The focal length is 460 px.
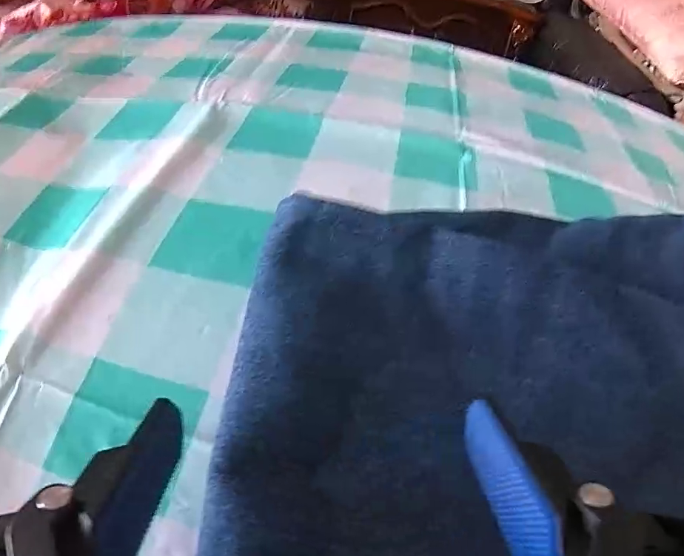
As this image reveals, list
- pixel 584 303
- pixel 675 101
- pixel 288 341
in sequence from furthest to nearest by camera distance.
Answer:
pixel 675 101 → pixel 584 303 → pixel 288 341

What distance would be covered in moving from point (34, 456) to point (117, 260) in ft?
0.357

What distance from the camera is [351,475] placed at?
148 millimetres

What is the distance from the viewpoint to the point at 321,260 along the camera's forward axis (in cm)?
21.1

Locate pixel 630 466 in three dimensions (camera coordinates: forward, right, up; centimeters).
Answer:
(15.6, 12.6, -8.0)

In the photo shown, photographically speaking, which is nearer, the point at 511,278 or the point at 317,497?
the point at 317,497

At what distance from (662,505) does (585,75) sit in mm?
768

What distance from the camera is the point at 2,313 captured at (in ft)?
0.605

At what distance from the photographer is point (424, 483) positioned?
5.86 inches

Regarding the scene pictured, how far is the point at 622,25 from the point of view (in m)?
0.717

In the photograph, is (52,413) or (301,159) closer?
(52,413)

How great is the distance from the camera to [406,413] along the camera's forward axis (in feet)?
0.548

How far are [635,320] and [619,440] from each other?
74 mm

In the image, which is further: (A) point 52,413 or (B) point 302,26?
(B) point 302,26

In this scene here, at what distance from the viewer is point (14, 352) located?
17.0 centimetres

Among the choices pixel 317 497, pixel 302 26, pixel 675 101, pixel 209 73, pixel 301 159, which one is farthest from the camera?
pixel 675 101

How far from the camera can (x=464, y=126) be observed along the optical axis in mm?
347

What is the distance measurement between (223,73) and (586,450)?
398mm

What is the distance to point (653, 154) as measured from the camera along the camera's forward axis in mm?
391

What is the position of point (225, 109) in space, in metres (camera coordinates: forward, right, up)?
(0.328, -0.089, 0.131)

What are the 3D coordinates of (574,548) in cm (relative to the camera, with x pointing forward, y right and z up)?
(5.9, 3.9, -4.5)

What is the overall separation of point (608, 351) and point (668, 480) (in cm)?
7.2

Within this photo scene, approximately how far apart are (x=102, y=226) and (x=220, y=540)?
18.3cm
